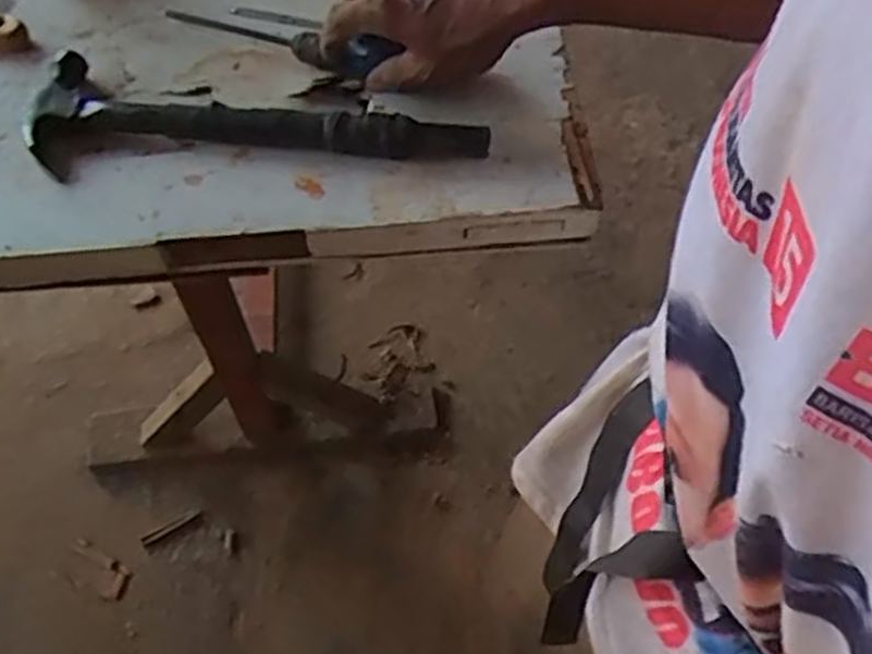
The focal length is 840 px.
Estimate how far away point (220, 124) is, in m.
0.58
